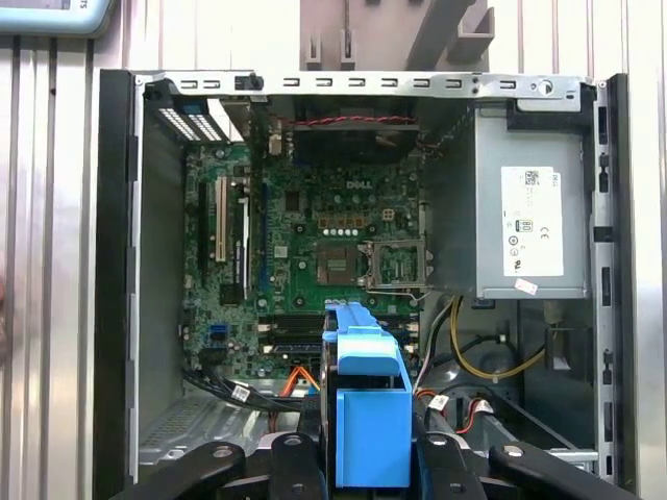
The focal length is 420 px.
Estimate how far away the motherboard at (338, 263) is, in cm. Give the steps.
True size ≈ 24.4 cm
Edges: (186, 260), (427, 265)
Apparent size = √((427 - 186)² + (265 - 260)²) = 241 px
Depth = focal length · true size / apparent size = 420 · 24.4 / 241 = 42.5 cm
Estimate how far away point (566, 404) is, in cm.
32.3
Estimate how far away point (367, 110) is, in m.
0.29
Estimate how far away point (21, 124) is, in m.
0.45
